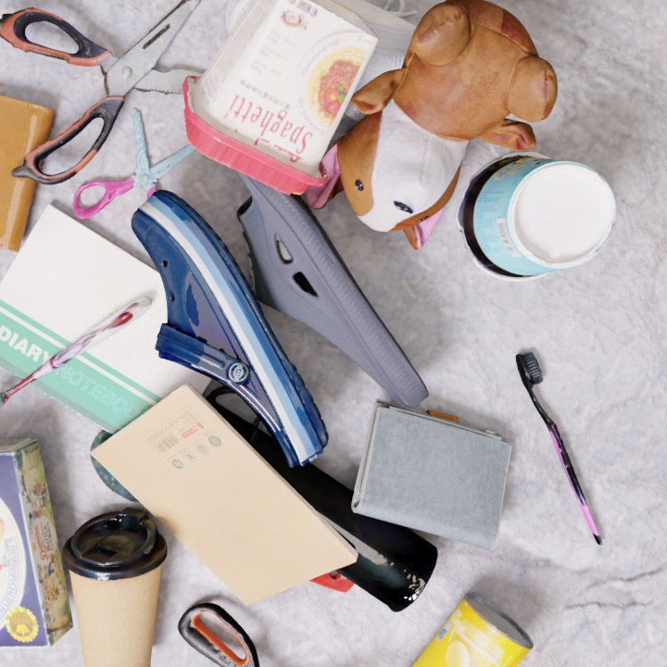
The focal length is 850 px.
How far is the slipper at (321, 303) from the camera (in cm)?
70.9
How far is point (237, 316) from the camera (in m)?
0.66
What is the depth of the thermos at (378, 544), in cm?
74.9
